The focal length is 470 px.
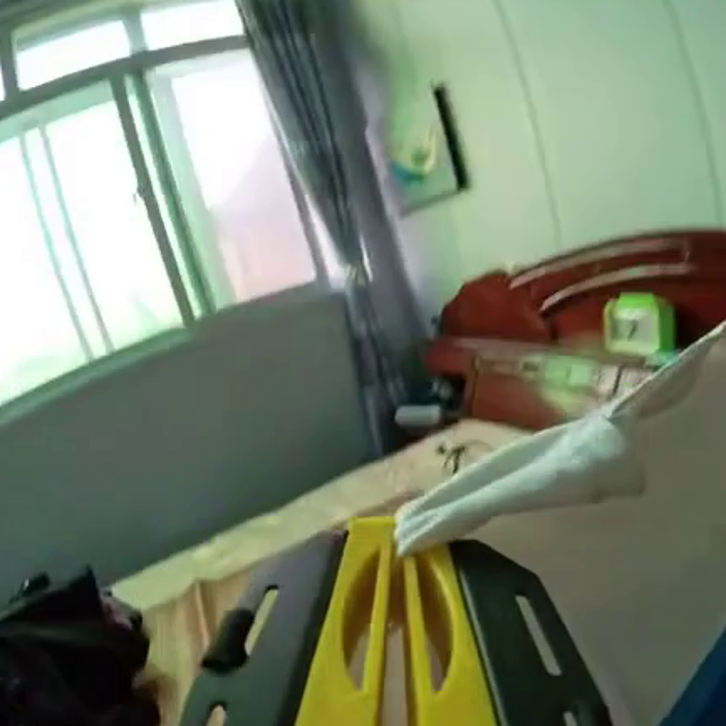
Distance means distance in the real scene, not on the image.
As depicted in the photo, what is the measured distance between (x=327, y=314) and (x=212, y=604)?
2.558m

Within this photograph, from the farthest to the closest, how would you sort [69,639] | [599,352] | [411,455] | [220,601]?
[411,455], [599,352], [220,601], [69,639]

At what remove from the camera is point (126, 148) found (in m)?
3.446

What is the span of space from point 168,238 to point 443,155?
6.820ft

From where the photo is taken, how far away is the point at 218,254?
12.273 feet

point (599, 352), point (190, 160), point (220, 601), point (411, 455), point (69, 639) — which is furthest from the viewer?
point (190, 160)

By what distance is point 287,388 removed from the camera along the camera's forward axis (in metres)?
3.722

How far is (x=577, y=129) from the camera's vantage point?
2.208 metres

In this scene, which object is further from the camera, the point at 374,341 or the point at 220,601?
the point at 374,341

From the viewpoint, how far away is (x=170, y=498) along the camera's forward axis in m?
3.269

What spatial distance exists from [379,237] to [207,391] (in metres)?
1.897

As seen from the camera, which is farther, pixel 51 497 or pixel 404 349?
pixel 404 349

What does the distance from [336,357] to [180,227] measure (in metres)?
1.625

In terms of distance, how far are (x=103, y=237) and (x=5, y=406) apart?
141.7 cm

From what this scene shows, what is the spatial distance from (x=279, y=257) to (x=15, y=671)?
3421 mm

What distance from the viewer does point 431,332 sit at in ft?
12.873

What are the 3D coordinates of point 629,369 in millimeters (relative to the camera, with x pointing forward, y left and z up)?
(1890, -1146, 35)

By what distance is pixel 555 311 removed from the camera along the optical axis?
260.7 centimetres

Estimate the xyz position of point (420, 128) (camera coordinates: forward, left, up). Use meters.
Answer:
(3.386, -0.379, 1.755)

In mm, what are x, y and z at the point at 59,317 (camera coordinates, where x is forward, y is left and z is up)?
(3224, 2234, 487)

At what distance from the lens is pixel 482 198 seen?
120.13 inches

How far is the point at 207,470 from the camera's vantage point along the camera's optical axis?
134.14 inches
